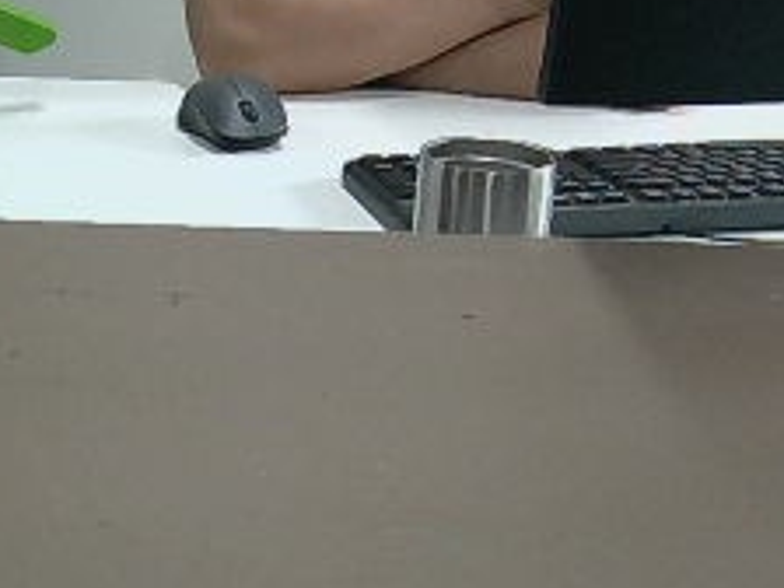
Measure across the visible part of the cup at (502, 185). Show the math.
True size ~ 5.5 cm
Edges: (418, 185), (551, 185)
Size in the image = 551 - 418 = 133 px
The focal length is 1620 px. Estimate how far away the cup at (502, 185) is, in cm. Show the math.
Distance = focal length * true size / size in the image = 1620 * 5.5 / 133 = 67.0 cm
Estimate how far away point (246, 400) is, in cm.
48.6
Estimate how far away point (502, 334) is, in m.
0.545
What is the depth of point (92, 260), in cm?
60.0
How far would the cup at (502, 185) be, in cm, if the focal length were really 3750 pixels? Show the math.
Distance = focal length * true size / size in the image = 3750 * 5.5 / 133 = 155.1 cm
